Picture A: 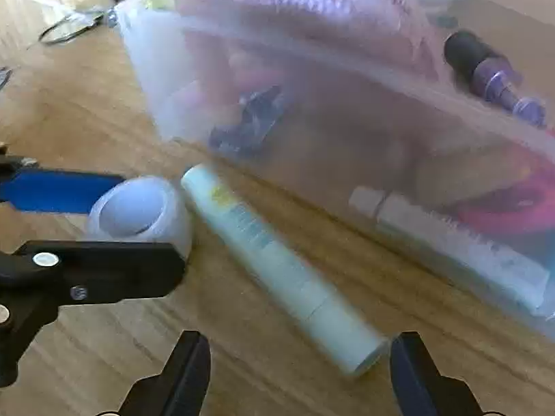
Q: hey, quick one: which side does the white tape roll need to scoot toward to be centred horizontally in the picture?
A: Right
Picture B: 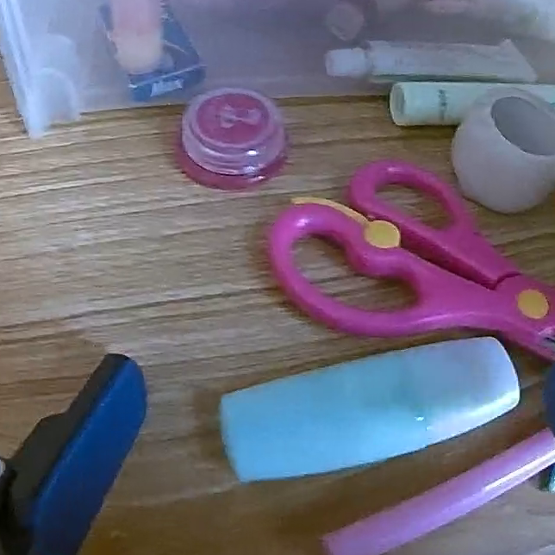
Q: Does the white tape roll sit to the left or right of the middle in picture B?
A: Right
